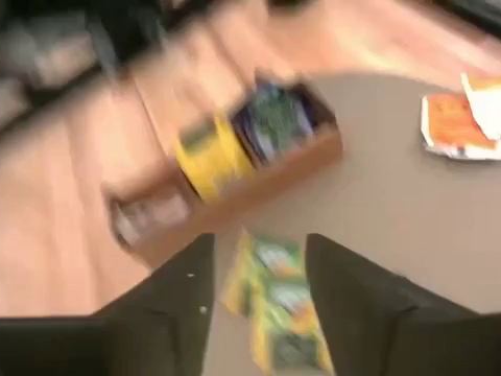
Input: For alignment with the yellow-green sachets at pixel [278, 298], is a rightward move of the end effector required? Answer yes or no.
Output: yes
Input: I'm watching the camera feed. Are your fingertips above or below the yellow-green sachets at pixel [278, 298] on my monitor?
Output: above
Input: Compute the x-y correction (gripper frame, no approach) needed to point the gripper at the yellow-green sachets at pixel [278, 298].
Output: right 30 millimeters, then down 141 millimeters
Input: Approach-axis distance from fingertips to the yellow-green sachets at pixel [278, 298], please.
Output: 154 millimeters
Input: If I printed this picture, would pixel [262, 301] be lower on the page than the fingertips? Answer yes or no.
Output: yes
